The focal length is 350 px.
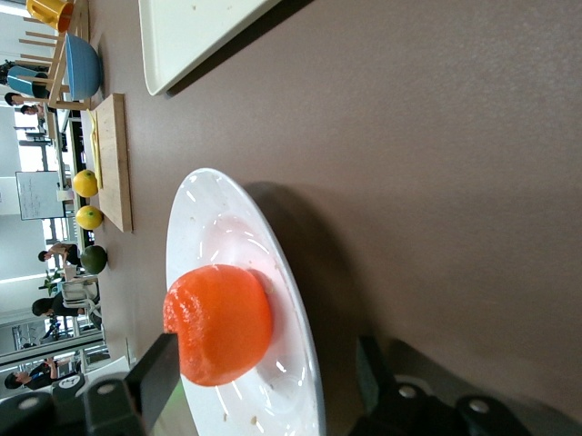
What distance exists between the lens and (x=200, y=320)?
0.197 m

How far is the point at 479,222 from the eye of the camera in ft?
0.386

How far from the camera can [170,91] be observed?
37.2 centimetres

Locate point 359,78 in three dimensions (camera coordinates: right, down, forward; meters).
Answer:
(0.029, -0.063, 0.155)

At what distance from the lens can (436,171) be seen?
0.424 feet

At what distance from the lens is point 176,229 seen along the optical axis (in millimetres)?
290

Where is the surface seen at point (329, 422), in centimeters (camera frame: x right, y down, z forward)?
(2.0, 11.5, 19.7)

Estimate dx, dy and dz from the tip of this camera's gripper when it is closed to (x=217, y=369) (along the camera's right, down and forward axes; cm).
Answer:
(-3.2, 2.6, 3.6)

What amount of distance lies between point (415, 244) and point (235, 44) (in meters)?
0.191

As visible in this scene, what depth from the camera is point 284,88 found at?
0.664 feet

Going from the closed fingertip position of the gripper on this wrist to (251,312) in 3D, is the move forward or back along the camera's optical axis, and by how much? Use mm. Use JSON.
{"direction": "forward", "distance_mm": 46}

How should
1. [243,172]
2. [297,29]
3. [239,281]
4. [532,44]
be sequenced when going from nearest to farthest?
1. [532,44]
2. [297,29]
3. [239,281]
4. [243,172]

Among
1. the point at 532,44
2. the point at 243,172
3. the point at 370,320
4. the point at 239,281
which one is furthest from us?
the point at 243,172

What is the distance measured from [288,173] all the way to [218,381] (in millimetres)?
129

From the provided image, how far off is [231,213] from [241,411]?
0.156 meters

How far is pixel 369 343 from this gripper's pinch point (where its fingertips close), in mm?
49

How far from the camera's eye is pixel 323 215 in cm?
18.4

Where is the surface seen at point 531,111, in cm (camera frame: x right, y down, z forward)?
(7.0, -3.2, 10.2)

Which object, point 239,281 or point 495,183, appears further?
point 239,281

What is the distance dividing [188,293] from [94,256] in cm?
91.4

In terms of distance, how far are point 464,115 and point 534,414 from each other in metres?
0.098

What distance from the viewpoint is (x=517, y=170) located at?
0.107 m

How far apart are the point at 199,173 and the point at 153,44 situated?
0.251 m

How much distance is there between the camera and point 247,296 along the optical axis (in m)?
0.212

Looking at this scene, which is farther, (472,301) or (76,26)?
(76,26)

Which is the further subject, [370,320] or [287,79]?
[287,79]

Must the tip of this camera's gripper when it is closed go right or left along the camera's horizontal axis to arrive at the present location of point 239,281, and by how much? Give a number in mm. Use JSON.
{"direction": "left", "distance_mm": 22}
